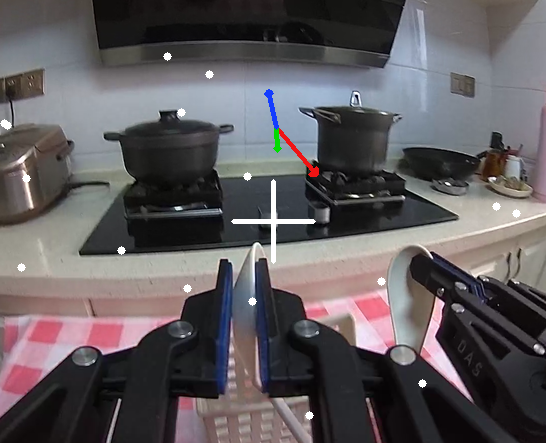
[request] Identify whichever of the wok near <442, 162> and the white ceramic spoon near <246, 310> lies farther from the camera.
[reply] wok
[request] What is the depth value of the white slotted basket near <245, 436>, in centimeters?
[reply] 20.6
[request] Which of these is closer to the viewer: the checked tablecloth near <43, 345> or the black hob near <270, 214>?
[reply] checked tablecloth
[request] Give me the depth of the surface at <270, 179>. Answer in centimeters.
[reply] 91.6
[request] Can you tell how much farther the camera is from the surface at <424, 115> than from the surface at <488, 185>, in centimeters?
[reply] 18.9
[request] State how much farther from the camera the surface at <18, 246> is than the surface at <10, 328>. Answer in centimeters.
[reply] 7.8
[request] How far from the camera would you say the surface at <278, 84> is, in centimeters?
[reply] 94.8
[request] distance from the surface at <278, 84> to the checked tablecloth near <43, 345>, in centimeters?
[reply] 95.3
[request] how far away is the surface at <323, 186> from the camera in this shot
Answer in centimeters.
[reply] 76.3
